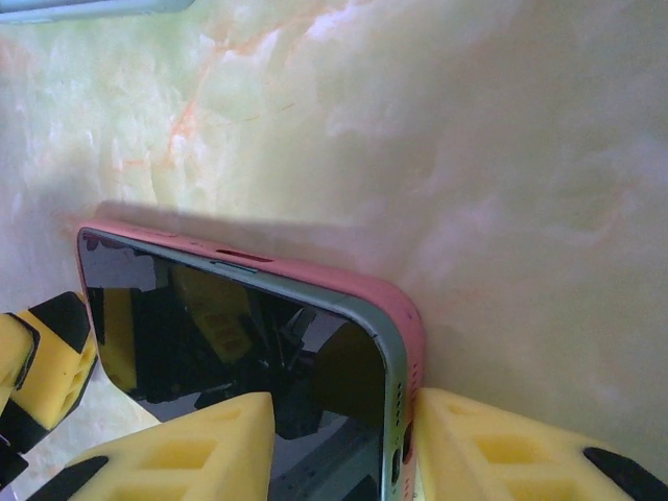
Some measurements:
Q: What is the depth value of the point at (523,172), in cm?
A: 7.4 centimeters
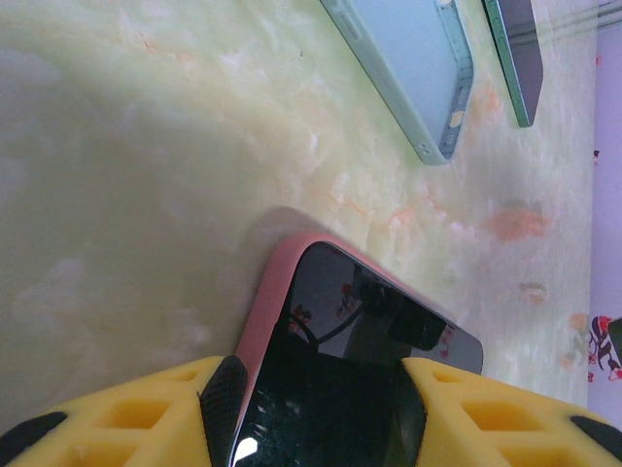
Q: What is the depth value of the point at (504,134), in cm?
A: 28.0 centimeters
